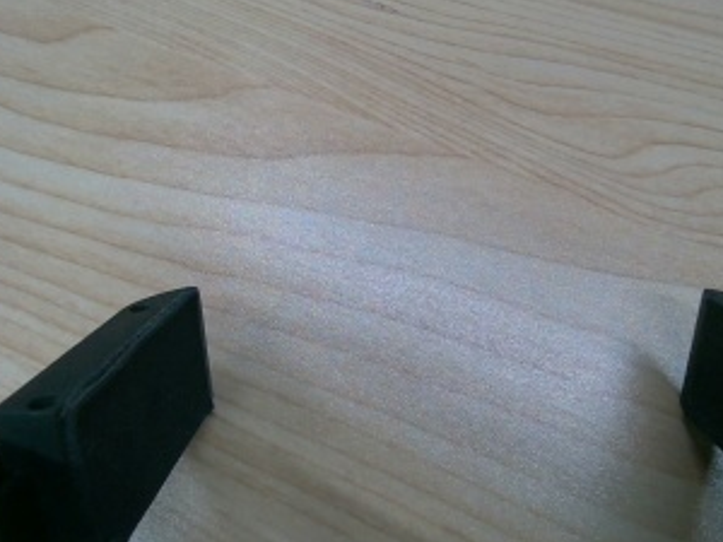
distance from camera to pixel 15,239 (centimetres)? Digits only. 12.0
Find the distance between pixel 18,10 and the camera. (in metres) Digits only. 0.158
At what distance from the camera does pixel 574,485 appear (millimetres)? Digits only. 88
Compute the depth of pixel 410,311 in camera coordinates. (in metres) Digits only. 0.105
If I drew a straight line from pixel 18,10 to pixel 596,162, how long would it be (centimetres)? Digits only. 16.6
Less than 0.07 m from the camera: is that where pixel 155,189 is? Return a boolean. false
